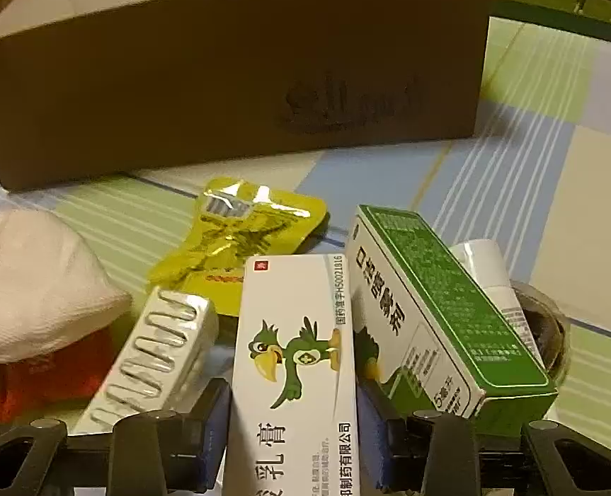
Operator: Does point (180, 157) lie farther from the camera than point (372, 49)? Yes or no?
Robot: Yes.
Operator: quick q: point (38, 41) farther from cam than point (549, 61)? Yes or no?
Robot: No.
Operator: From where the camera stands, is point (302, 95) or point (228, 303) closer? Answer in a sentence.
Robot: Of point (302, 95) and point (228, 303), the lower depth value goes to point (228, 303).
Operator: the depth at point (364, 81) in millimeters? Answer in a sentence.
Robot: Measured from the camera, point (364, 81) is 304 mm away.
